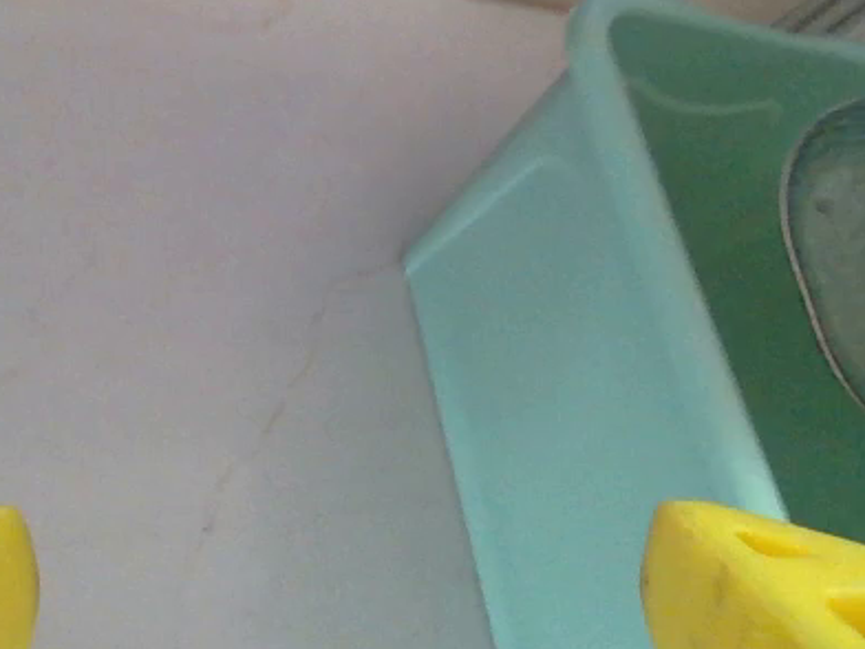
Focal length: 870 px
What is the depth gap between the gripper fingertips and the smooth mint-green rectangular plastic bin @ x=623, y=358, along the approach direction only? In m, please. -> 0.206 m
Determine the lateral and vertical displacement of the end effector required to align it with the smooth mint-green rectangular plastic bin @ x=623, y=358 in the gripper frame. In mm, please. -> right 111 mm / down 116 mm
